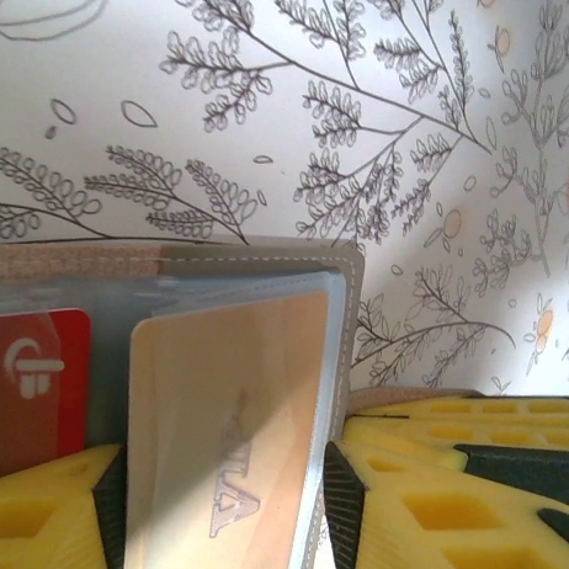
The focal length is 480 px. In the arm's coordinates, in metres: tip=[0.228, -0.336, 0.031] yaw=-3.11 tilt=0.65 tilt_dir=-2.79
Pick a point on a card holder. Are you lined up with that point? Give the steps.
Card holder: pixel (253, 254)
Going straight down, the gripper lands at: (222, 457)
Gap right in the picture ≈ 0.018 m
Gap up in the picture ≈ 0.036 m
Picture right, in the arm's axes = (cos(yaw), sin(yaw)) = (cos(-3.11), sin(-3.11)) = (-1.000, -0.032)
Picture up, in the arm's axes = (-sin(yaw), cos(yaw)) = (0.032, -1.000)
Move = gap right * picture right + gap up * picture up = 0.018 * (-1.000, -0.032) + 0.036 * (0.032, -1.000) = (-0.017, -0.037) m
Goal = tip + move = (0.228, -0.336) + (-0.017, -0.037) = (0.211, -0.373) m
Distance to move = sqrt((-0.017)^2 + (-0.037)^2) = 0.041 m
Lined up (within 0.02 m)? 0.041 >= 0.02, so no
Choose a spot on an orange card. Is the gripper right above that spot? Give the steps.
Orange card: pixel (230, 386)
Going straight down, the gripper lands at: (222, 457)
Gap right in the picture ≈ 0.002 m
Gap up in the picture ≈ 0.015 m
Picture right, in the arm's axes = (cos(yaw), sin(yaw)) = (cos(-3.11), sin(-3.11)) = (-1.000, -0.032)
Picture up, in the arm's axes = (-sin(yaw), cos(yaw)) = (0.032, -1.000)
Move = gap right * picture right + gap up * picture up = 0.002 * (-1.000, -0.032) + 0.015 * (0.032, -1.000) = (-0.002, -0.015) m
Goal = tip + move = (0.228, -0.336) + (-0.002, -0.015) = (0.226, -0.351) m
Distance to move = sqrt((-0.002)^2 + (-0.015)^2) = 0.015 m
Lined up (within 0.02 m)? 0.015 < 0.02, so yes
